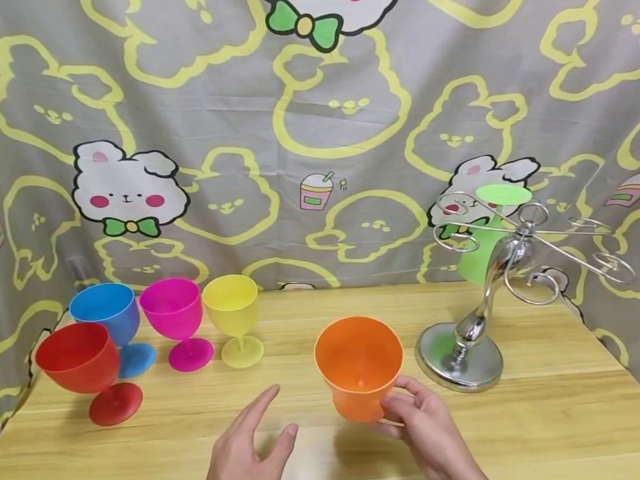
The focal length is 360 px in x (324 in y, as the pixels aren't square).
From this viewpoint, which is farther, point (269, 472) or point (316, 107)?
point (316, 107)

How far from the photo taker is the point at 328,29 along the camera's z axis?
48.4 cm

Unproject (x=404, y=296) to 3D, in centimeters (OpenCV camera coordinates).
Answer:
(18.0, 13.4, 77.4)

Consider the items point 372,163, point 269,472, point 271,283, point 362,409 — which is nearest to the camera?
point 269,472

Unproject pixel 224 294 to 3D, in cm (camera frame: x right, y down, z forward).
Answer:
(-14.1, 9.1, 54.1)

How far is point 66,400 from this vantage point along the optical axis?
0.550m

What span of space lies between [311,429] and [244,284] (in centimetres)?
25.5

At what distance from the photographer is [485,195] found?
0.550 m

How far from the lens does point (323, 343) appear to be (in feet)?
1.184

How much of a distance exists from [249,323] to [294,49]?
17.40 inches

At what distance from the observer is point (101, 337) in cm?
46.5

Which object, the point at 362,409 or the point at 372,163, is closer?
the point at 362,409

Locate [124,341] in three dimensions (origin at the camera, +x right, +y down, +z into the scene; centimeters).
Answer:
(-29.3, 16.9, 54.2)

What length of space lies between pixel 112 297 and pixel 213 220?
208mm

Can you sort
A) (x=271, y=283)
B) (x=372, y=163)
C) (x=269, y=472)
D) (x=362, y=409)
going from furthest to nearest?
(x=271, y=283) > (x=372, y=163) > (x=362, y=409) > (x=269, y=472)

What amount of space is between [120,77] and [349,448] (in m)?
0.646

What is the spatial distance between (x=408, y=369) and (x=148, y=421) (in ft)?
1.374

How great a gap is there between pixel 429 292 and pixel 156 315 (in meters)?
0.538

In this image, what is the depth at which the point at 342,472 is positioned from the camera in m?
0.474

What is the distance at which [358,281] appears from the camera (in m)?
0.776

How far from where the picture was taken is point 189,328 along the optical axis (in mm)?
585

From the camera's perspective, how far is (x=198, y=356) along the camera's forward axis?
624mm

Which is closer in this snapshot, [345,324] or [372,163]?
[345,324]
